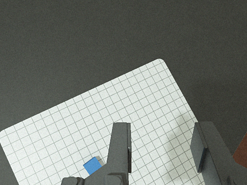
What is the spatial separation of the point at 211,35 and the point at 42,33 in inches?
12.86

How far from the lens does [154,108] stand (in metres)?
0.440

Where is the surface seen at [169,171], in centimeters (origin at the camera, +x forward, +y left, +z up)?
(41.9, -7.8, -13.4)

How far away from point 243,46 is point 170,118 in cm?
22.3

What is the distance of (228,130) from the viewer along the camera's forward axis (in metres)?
0.460

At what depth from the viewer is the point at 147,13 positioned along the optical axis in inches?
19.04

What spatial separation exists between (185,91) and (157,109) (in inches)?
2.66

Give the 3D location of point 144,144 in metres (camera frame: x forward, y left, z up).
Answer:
(0.421, -0.035, -0.088)

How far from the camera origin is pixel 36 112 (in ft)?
1.303

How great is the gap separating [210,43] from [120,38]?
18.3 centimetres

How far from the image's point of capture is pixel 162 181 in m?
0.412

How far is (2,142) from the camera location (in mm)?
376

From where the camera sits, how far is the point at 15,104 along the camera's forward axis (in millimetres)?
393

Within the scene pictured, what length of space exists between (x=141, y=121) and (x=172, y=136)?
0.203 feet

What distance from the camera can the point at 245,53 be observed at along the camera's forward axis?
1.668ft

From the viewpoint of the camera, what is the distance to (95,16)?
0.459 m

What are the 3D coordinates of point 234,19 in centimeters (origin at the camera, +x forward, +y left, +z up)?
(52.3, -23.1, 15.3)

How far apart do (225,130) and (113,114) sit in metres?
0.211

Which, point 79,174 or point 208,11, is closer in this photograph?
point 79,174

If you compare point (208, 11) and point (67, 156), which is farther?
point (208, 11)
